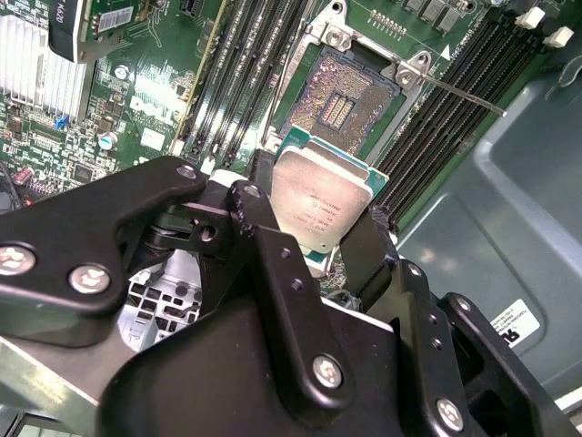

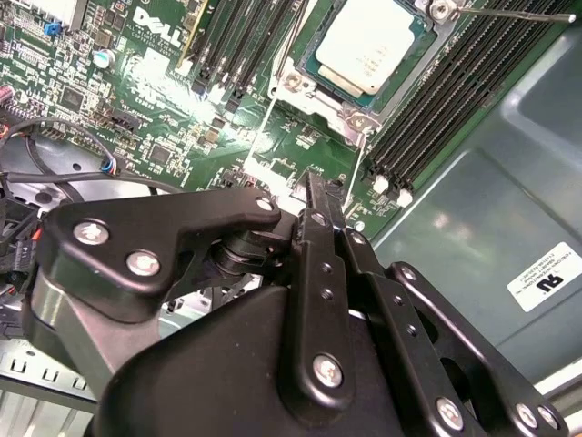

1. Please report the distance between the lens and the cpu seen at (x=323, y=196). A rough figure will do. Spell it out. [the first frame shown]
Fifteen centimetres.
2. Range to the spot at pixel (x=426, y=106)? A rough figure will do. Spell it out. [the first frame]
Twenty-one centimetres.
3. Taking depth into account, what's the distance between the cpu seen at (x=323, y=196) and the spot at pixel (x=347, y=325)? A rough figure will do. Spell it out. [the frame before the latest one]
Seven centimetres.
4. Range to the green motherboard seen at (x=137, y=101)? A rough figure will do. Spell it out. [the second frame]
Twenty-one centimetres.
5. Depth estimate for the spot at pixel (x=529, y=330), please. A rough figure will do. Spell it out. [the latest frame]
Fourteen centimetres.
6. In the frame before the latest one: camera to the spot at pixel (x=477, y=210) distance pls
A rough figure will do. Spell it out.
Twenty-one centimetres.
